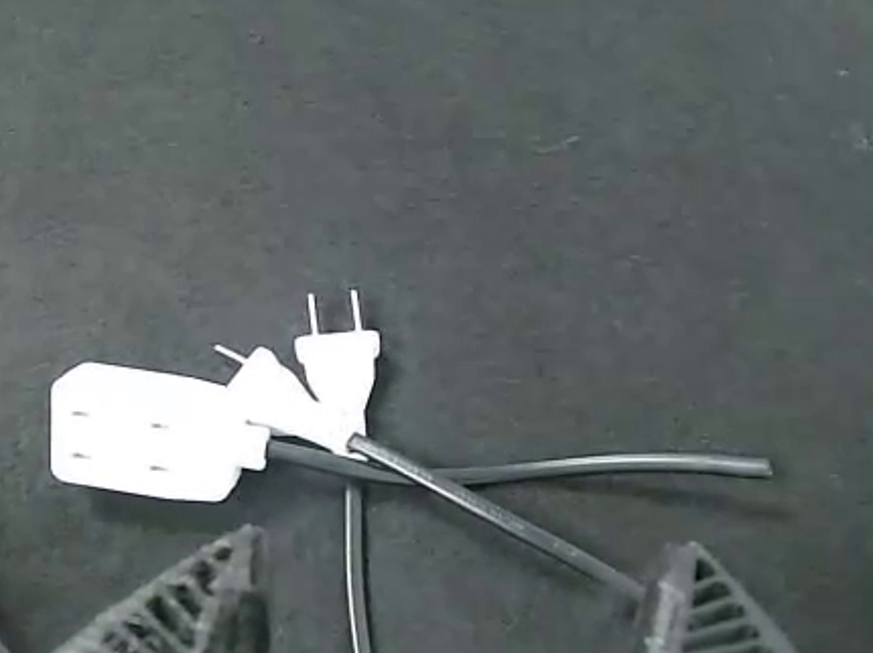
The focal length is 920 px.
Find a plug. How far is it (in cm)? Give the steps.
Pixel: (336, 359)
Edges: (295, 351), (375, 367)
Span in pixels = √((375 − 295)² + (367 − 351)²) = 82 px
True span ≈ 2.3 cm
Depth = focal length × true span ÷ span in pixels = 920 × 2.3 ÷ 82 = 25.8 cm
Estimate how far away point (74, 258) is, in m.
0.29
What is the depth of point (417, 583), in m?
0.24
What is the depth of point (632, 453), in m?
0.25
